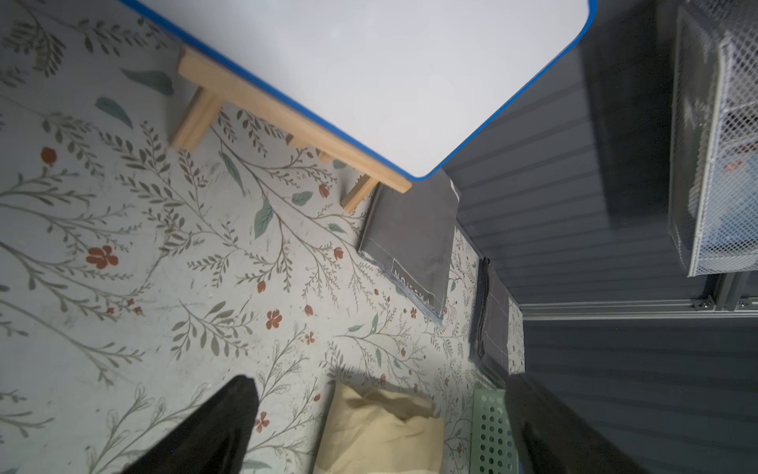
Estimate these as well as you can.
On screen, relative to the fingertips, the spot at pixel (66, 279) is higher.
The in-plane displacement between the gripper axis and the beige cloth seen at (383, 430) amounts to 0.005m right and 0.215m down.
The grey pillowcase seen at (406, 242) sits 0.313m from the gripper's fingertips.
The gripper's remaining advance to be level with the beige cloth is 0.104m.
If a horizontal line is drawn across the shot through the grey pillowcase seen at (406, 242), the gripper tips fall below it.
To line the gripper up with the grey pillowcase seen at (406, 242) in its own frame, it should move 0.044m right and 0.102m down.
